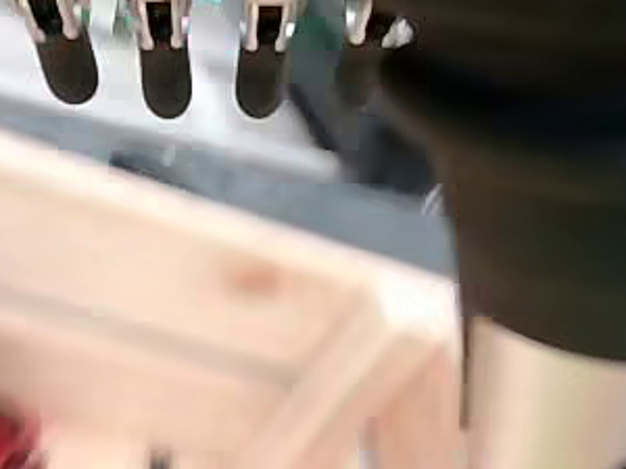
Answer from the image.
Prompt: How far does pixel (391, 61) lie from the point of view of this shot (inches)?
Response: The camera is separated from pixel (391, 61) by 2.4 in.

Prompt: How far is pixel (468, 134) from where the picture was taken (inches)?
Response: The picture puts pixel (468, 134) at a depth of 2.2 in.

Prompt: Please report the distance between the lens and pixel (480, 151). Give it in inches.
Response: The picture puts pixel (480, 151) at a depth of 2.1 in.

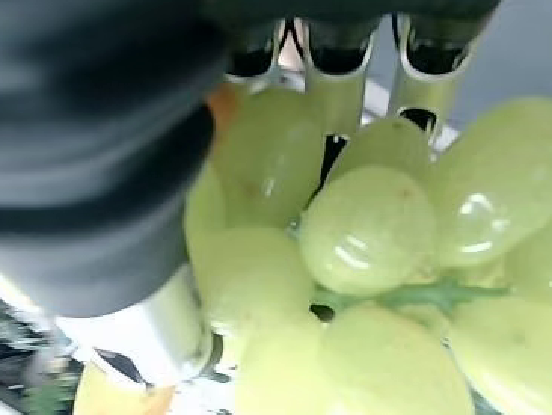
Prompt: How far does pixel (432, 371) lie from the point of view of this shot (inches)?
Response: The camera is separated from pixel (432, 371) by 3.6 in.

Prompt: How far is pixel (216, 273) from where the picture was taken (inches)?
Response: The picture puts pixel (216, 273) at a depth of 4.0 in.

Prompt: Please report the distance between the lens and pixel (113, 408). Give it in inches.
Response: The picture puts pixel (113, 408) at a depth of 3.9 in.

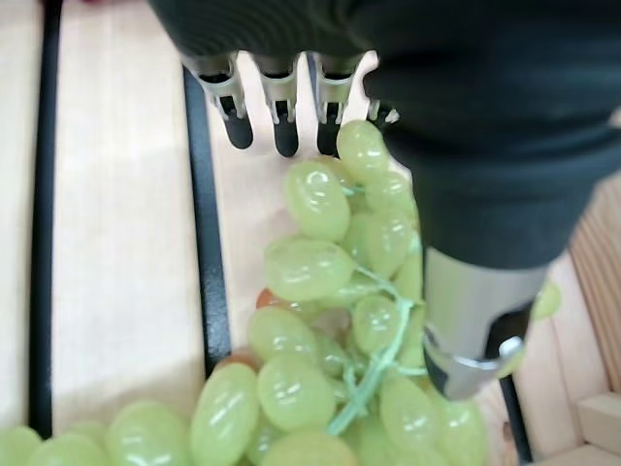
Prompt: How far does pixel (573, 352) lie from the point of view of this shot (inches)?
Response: The camera is separated from pixel (573, 352) by 6.2 in.

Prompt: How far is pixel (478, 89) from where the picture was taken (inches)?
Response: The picture puts pixel (478, 89) at a depth of 1.7 in.

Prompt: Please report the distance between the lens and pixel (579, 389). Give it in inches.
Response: The picture puts pixel (579, 389) at a depth of 6.1 in.

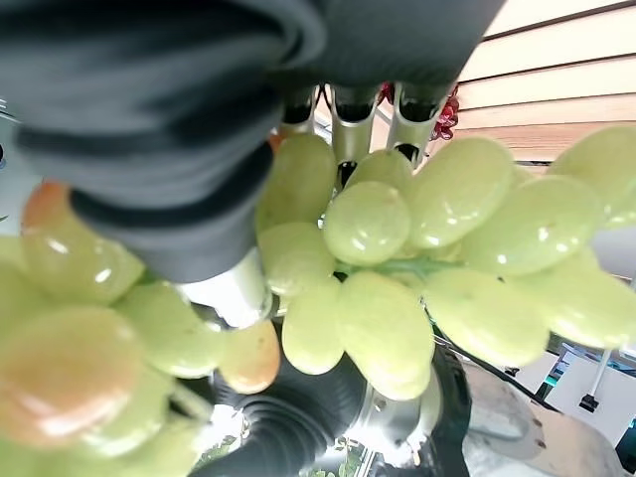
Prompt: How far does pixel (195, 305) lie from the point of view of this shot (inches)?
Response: The camera is separated from pixel (195, 305) by 3.1 in.

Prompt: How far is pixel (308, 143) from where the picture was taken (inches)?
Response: The picture puts pixel (308, 143) at a depth of 4.6 in.

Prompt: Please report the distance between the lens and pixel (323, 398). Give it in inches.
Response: The picture puts pixel (323, 398) at a depth of 6.8 in.

